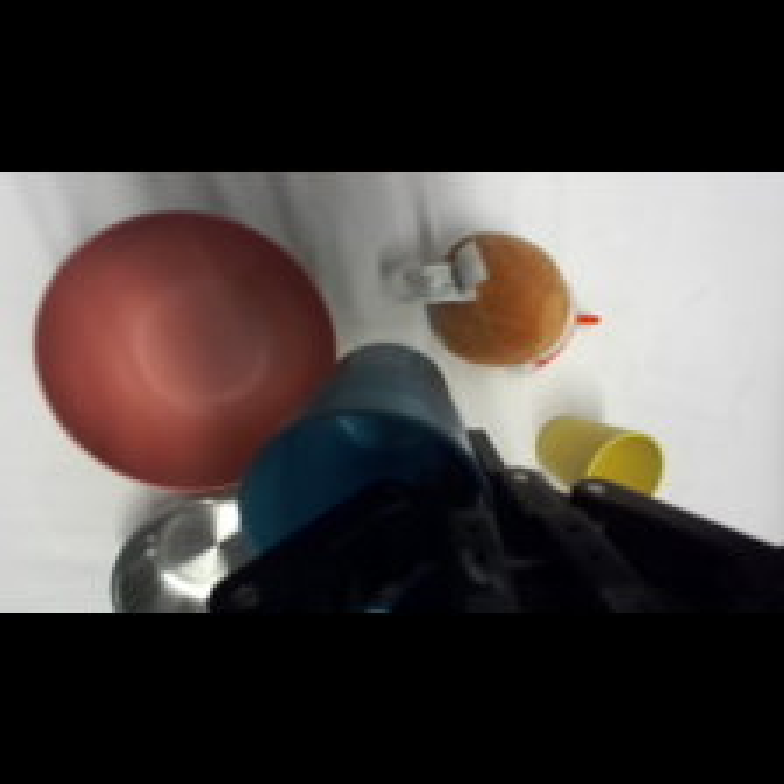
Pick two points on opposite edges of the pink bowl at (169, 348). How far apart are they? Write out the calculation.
Real span ≈ 17.4 cm
Edge pixels: (86, 451), (264, 239)
Span in the image = √((264 - 86)² + (451 - 239)²) = 277 px
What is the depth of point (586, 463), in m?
0.352
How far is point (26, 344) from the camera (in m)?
0.290
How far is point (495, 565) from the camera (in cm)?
7.9
